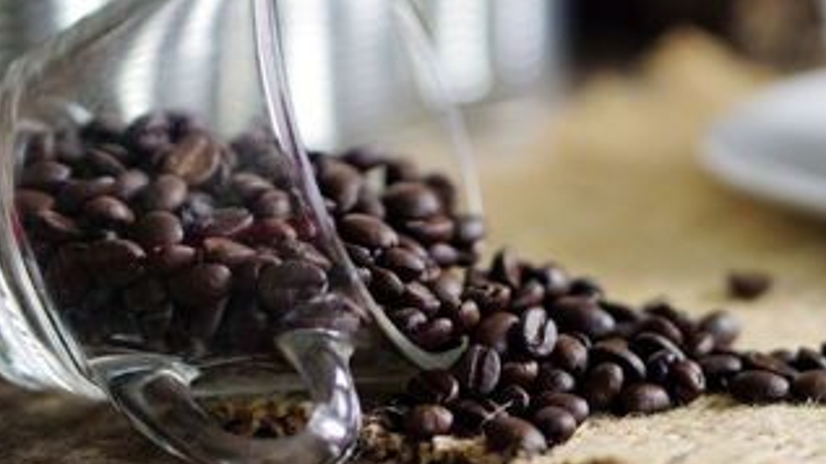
Q: distance between the pile of coffee beans at [407, 246] and the clear glass mug at [235, 74] (cm)? Answer in a sentence. The distance is about 4.3 centimetres.
Depth to the clear glass mug, please. [cm] Tell me briefly. Roughly 49.5 centimetres.
